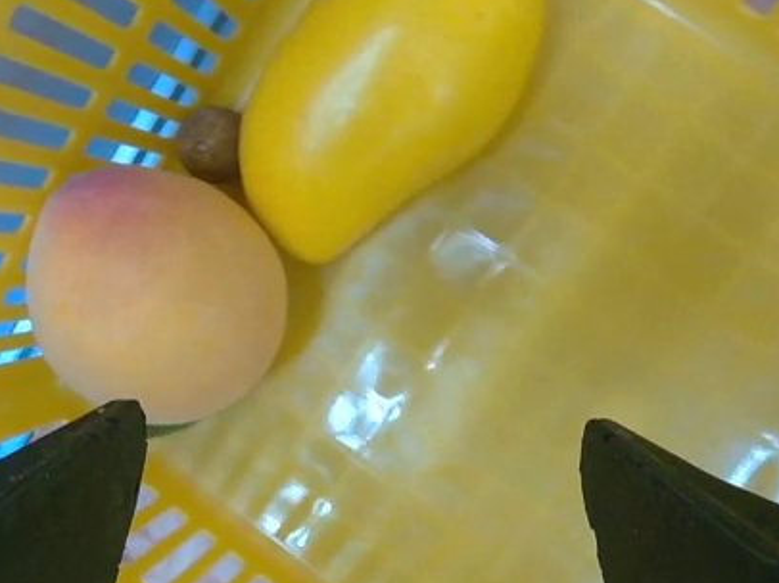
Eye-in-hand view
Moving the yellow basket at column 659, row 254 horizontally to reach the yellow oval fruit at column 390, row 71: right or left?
left

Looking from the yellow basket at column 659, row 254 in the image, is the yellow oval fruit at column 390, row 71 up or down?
up

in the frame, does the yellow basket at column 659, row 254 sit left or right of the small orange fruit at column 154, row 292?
right

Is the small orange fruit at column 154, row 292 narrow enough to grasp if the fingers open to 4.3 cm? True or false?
false

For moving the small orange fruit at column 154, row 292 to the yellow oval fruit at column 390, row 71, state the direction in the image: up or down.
up

